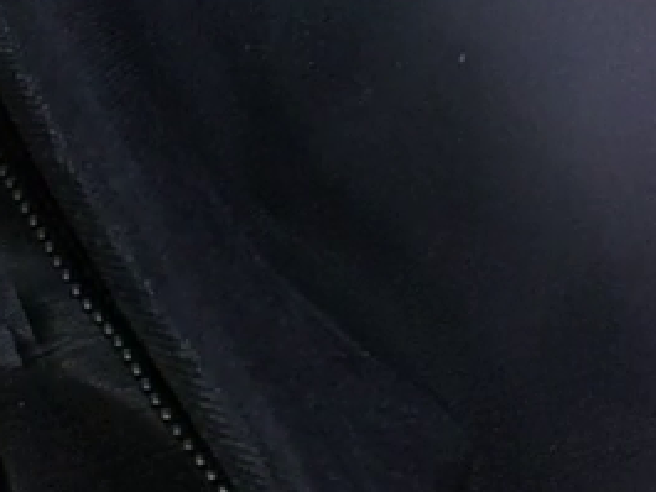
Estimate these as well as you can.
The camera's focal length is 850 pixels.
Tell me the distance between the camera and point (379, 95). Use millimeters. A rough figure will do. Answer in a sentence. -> Point (379, 95) sits 138 mm from the camera.
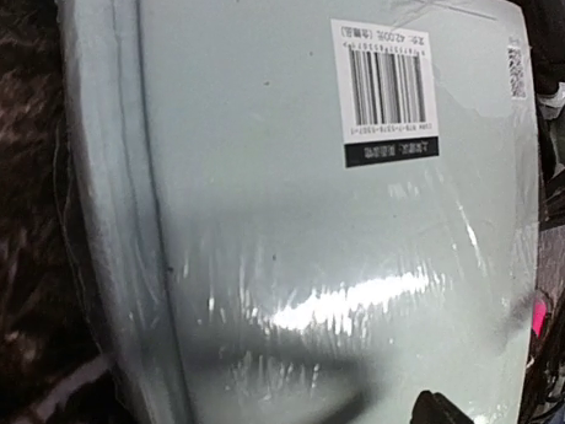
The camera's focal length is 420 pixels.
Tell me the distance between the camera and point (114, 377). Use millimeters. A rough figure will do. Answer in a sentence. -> Point (114, 377) sits 88 mm from the camera.
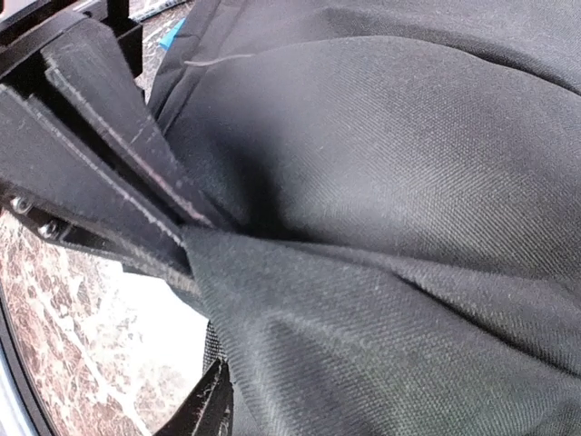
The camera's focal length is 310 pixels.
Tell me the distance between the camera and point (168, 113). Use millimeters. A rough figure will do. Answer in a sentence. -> Point (168, 113) sits 124 mm from the camera.
